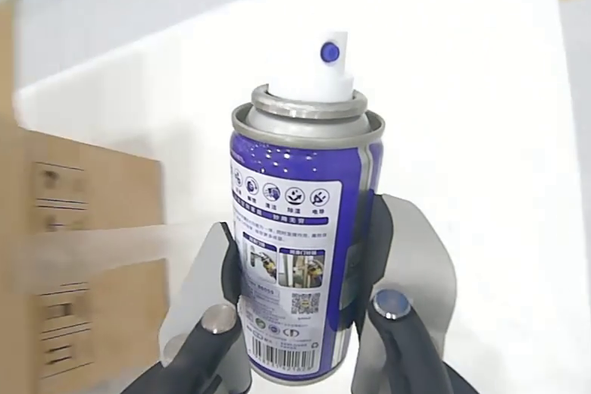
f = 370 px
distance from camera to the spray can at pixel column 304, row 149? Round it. Somewhere near 9 centimeters.
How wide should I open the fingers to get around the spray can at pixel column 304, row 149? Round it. About 4 centimeters.
